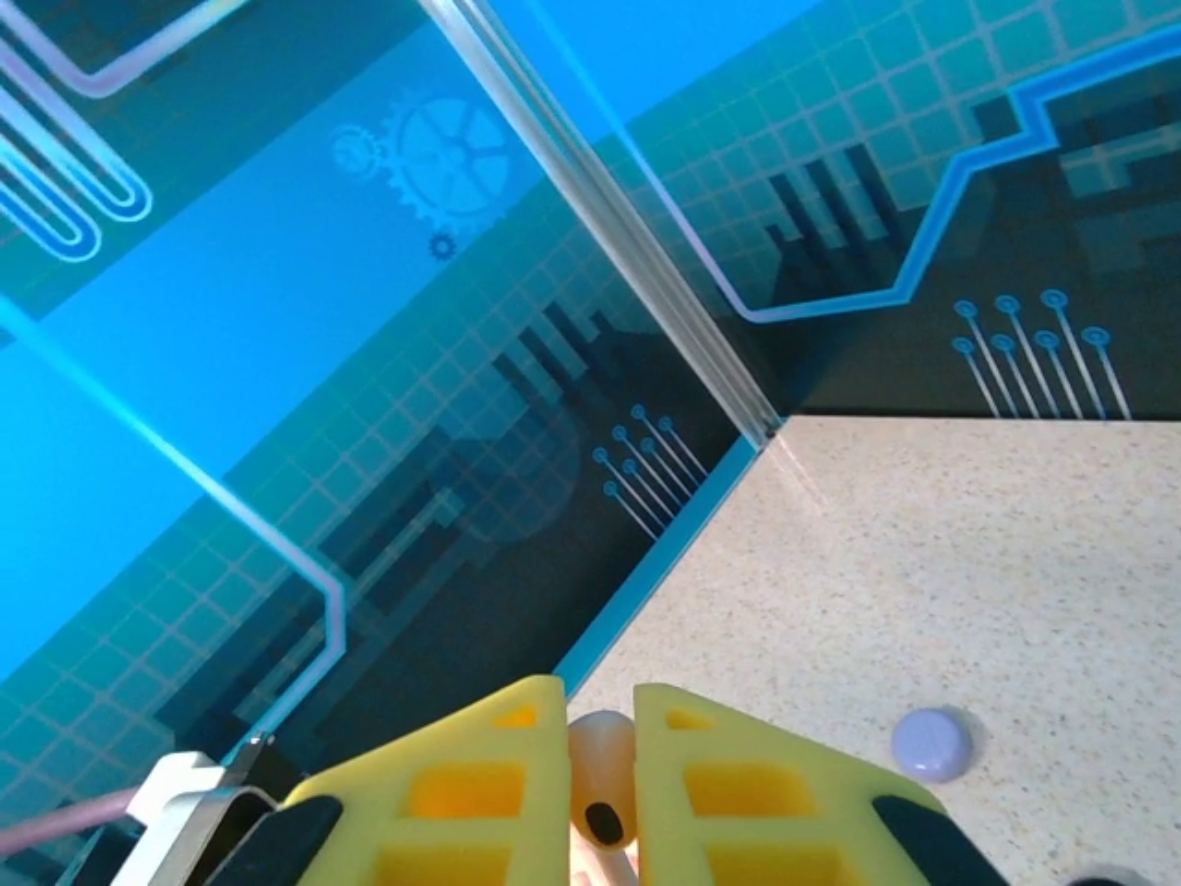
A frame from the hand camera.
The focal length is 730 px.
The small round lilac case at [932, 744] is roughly 4.9cm across.
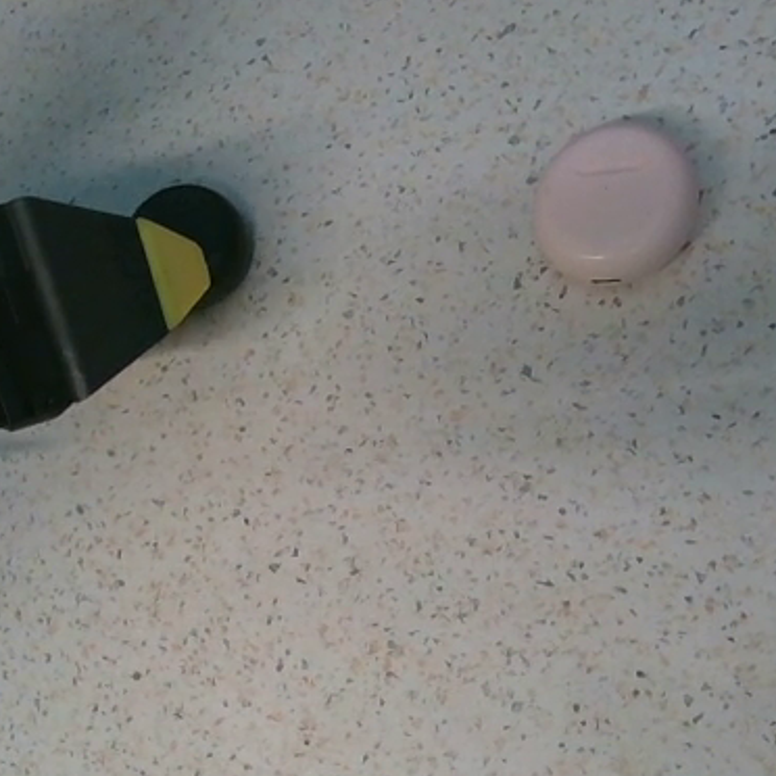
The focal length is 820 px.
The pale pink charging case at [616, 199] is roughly 4.8cm across.
